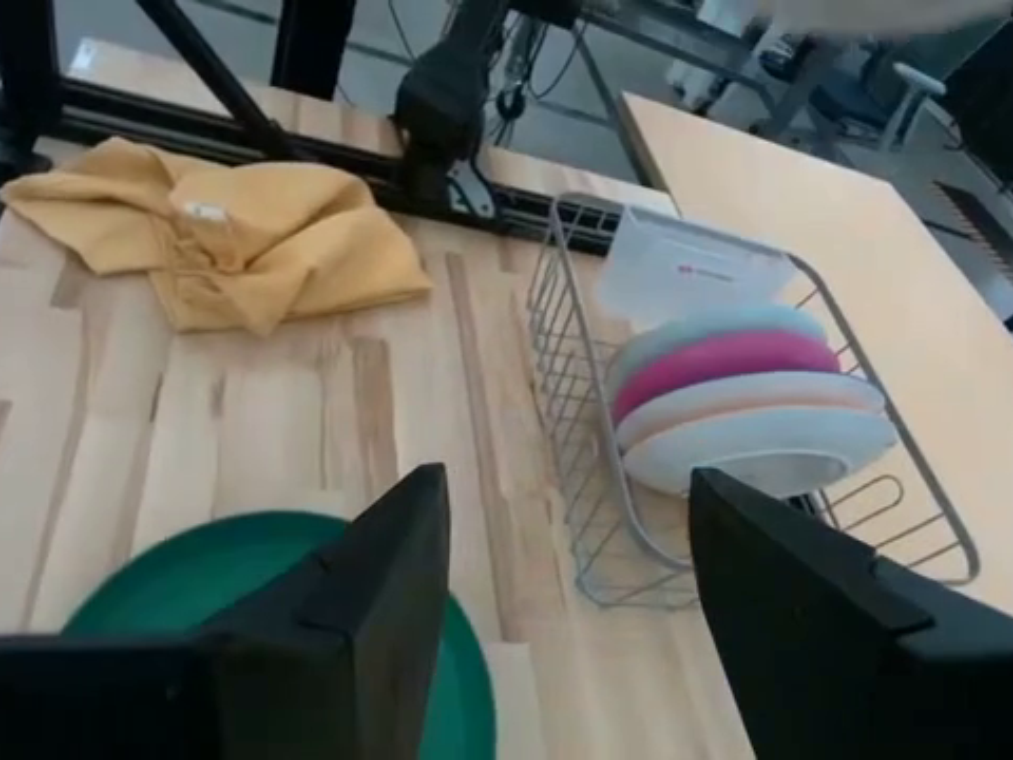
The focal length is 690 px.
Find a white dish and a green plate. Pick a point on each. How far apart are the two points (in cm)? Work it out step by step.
White dish: at (769, 389), depth ≈ 48.4 cm
Green plate: at (216, 560), depth ≈ 43.0 cm
Gap in the image plane ≈ 38.3 cm
Depth gap = 48.4 - 43.0 = 5.4 cm
Distance = sqrt(gap in the image plane^2 + depth gap^2) = sqrt(38.3^2 + 5.4^2) = 38.7 cm
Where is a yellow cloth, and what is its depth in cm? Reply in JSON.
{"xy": [262, 241], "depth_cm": 59.3}
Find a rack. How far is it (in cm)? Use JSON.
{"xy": [887, 505], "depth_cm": 75.0}
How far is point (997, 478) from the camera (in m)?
0.926
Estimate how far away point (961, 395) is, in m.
1.034
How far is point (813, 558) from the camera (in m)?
0.074
